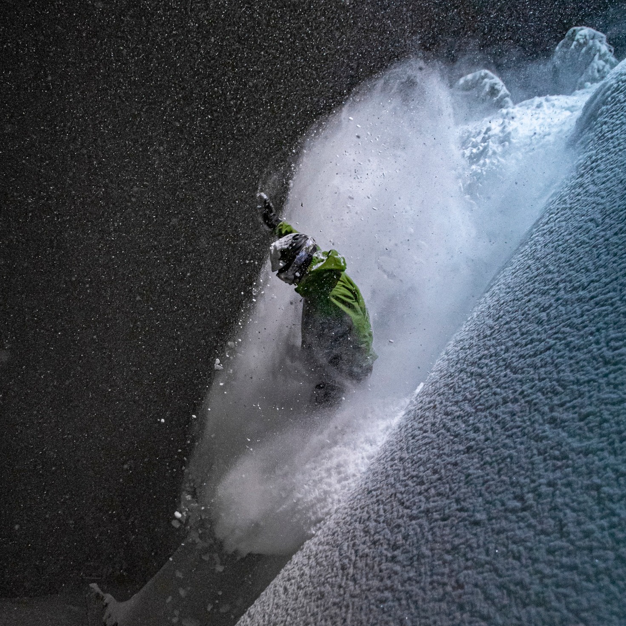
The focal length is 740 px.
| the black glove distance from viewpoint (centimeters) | 419 |
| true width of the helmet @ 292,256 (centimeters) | 22 |
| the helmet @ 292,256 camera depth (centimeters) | 377 |
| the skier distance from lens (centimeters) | 383 |
